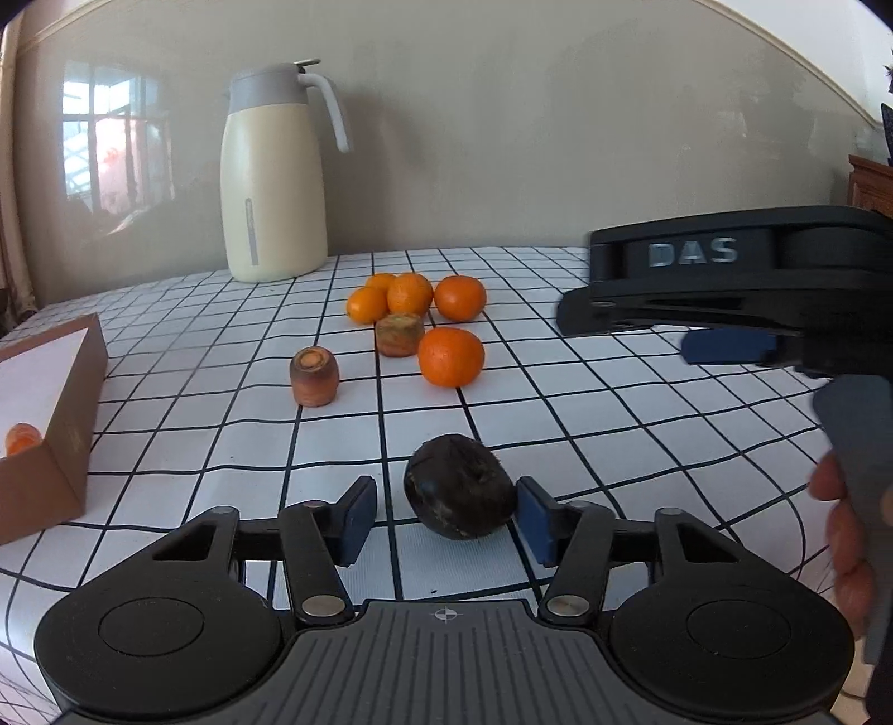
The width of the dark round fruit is 3.4 cm.
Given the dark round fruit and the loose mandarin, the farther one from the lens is the loose mandarin.
